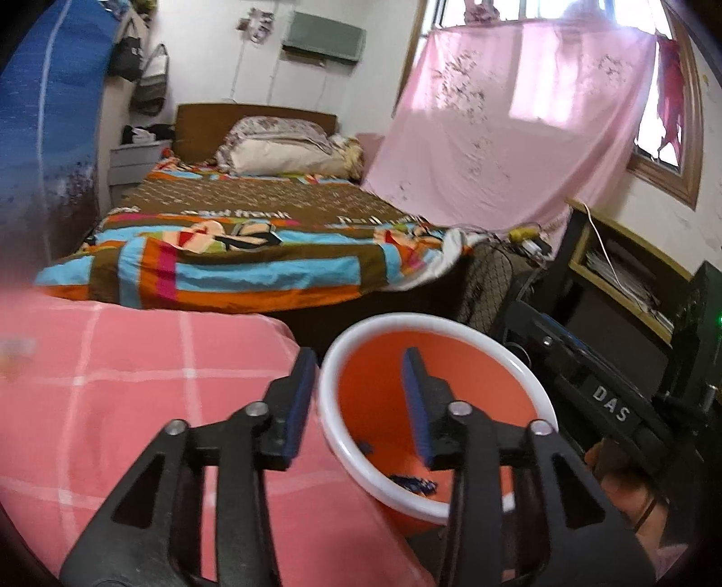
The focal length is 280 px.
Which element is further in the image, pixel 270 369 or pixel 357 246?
pixel 357 246

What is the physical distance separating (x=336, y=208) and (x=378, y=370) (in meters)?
0.95

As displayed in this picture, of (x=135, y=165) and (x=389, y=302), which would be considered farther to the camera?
(x=135, y=165)

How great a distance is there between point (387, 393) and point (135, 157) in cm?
212.4

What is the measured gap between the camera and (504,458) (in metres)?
0.06

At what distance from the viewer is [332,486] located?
0.15 meters

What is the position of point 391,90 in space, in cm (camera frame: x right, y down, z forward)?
(24.5, -138.4, 158.0)

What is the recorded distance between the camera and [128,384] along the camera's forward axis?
0.479ft

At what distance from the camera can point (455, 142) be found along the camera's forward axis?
3.856ft

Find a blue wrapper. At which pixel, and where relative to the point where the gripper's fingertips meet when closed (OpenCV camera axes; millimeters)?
[413,484], offset (101, 310, 260)

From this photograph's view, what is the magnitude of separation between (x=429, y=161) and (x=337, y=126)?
1.36 metres

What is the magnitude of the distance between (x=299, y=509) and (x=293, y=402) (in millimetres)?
104

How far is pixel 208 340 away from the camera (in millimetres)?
224

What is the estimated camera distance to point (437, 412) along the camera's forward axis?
0.257 ft

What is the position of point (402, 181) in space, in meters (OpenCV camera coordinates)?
(0.267, -0.610, 1.495)

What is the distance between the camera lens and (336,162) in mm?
1899

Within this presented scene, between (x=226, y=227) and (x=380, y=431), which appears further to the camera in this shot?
(x=226, y=227)

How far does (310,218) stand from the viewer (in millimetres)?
972
